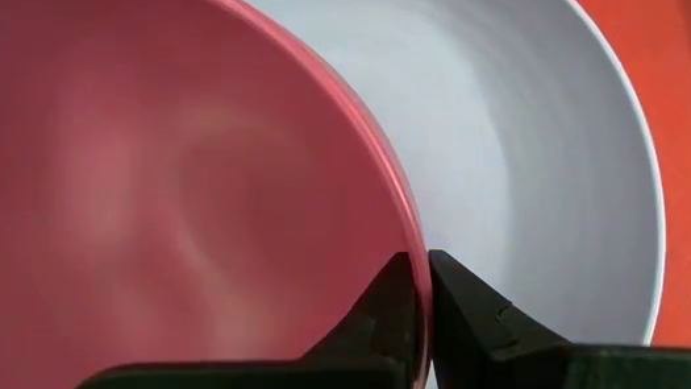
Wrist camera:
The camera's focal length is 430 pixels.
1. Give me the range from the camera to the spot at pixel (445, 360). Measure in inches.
3.1
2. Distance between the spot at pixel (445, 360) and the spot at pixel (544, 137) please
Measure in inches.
4.6
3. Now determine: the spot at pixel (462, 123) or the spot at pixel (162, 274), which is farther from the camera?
spot at pixel (462, 123)
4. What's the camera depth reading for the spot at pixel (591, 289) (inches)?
5.8
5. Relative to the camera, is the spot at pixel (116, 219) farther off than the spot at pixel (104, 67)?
yes
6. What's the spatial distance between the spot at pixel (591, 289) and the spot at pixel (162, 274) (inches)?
5.9
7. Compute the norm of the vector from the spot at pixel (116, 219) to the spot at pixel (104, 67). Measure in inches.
2.0
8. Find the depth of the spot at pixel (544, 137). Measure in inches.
6.4
